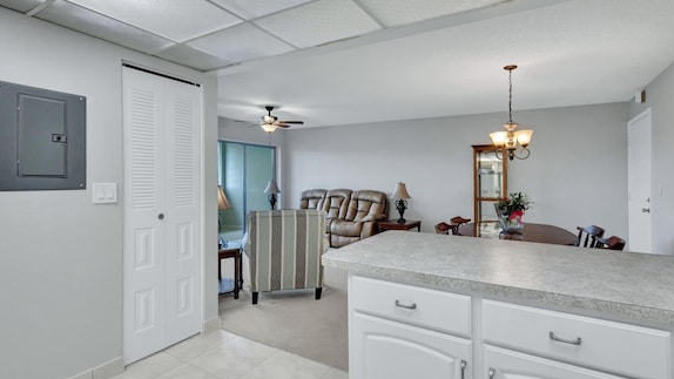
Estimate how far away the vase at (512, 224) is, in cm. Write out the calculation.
Endpoints: (498, 224), (523, 224)
Physical span: about 25.3 cm
Span in the image = 523 - 498 = 25 px
Focal length: about 340 px
Distance = focal length * physical span / span in the image = 340 * 25.3 / 25 = 344.1 cm
